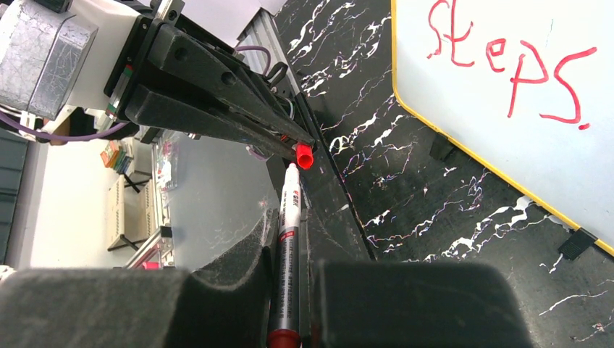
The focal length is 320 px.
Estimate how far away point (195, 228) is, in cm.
72.3
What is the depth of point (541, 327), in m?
0.277
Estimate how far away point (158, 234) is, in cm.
80.5
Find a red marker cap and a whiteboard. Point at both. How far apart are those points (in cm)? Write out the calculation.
Red marker cap: at (303, 148), depth ≈ 23.1 cm
Whiteboard: at (523, 112), depth ≈ 24.5 cm
Offset in the image plane ≈ 17.5 cm
Depth offset = 24.5 - 23.1 = 1.4 cm
Distance = √(offset in the image plane² + depth offset²) = √(17.5² + 1.4²) = 17.6 cm
